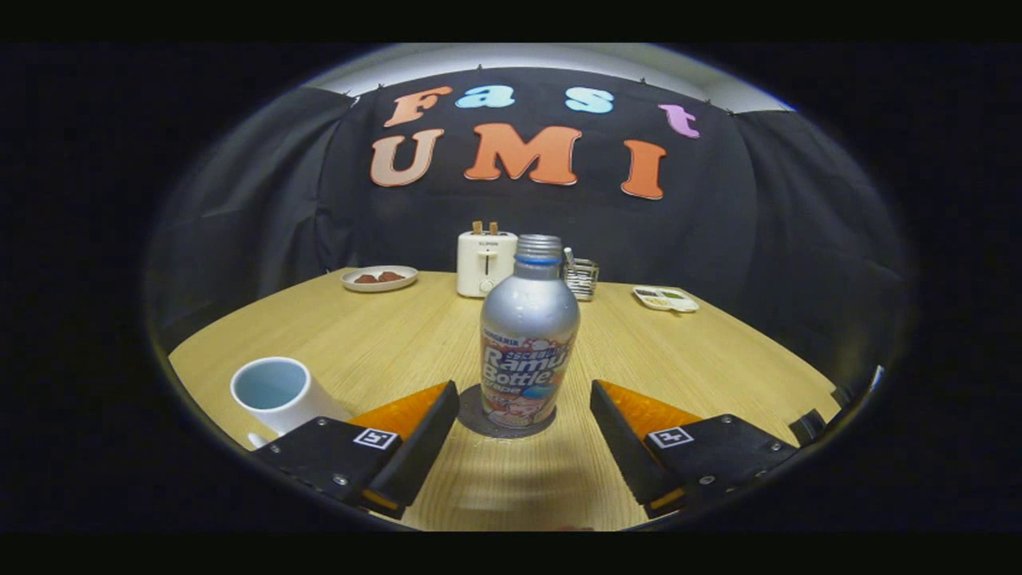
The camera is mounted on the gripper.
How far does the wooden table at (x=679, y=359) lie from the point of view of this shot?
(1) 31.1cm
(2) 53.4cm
1
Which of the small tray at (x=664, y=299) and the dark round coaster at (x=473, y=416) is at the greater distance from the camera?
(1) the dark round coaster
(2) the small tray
2
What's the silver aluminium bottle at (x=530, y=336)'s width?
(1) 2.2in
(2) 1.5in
1
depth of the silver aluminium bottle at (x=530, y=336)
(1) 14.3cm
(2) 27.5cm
1
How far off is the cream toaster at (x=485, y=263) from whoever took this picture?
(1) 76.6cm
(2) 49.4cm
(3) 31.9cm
2
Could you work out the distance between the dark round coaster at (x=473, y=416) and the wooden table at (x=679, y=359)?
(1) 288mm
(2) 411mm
1
